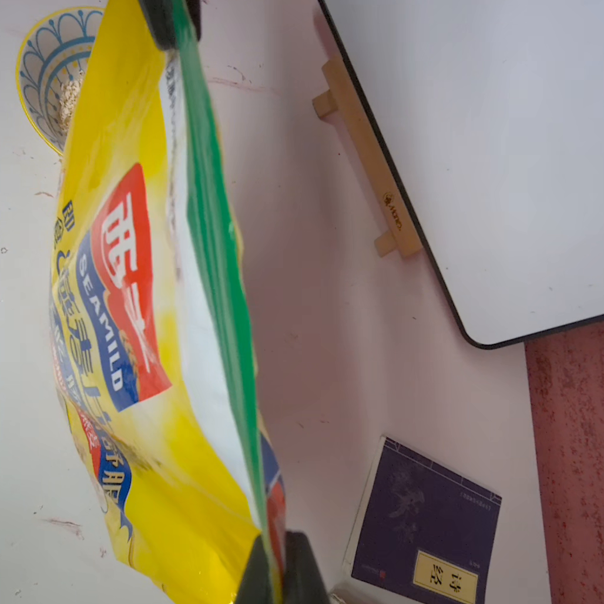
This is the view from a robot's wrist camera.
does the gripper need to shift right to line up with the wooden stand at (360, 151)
yes

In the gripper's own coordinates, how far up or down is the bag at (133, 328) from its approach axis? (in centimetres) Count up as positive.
3.2

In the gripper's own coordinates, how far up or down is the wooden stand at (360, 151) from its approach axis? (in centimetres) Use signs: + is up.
6.1

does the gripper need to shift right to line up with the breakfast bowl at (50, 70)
no

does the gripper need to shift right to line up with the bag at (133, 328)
no

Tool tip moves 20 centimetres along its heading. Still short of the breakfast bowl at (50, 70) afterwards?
yes

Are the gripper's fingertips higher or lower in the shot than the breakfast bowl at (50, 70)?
lower

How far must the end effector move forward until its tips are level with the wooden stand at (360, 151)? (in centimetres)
36.0

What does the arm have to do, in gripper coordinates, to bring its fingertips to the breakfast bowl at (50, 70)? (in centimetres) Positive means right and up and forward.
(-17.2, 11.8, 28.0)

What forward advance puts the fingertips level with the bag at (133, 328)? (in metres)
0.051

